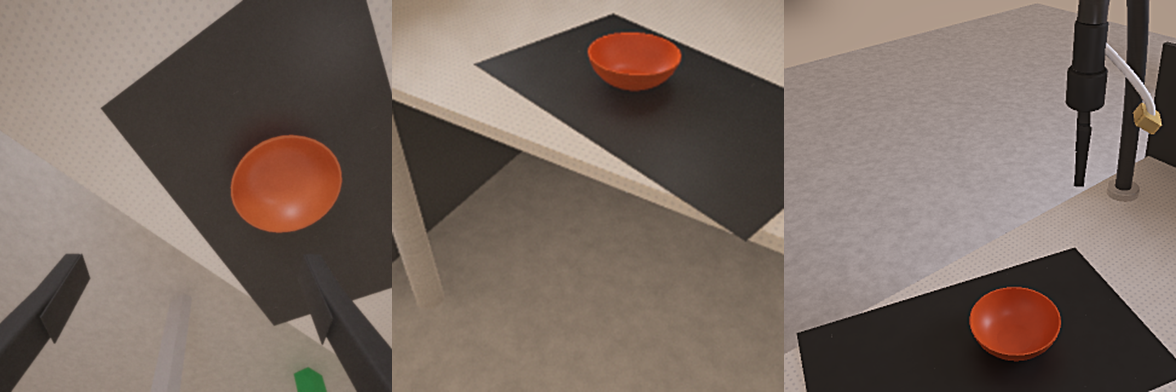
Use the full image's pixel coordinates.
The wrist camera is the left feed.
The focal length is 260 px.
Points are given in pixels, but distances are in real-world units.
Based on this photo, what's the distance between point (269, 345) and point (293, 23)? roughly 254.3 cm
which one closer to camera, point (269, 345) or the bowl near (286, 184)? the bowl near (286, 184)
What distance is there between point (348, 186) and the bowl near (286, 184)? roughly 11.9 cm
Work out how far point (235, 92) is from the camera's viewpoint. roughly 40.6 cm
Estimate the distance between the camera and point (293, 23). roughly 35.3 cm
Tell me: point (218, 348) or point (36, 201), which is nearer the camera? point (36, 201)
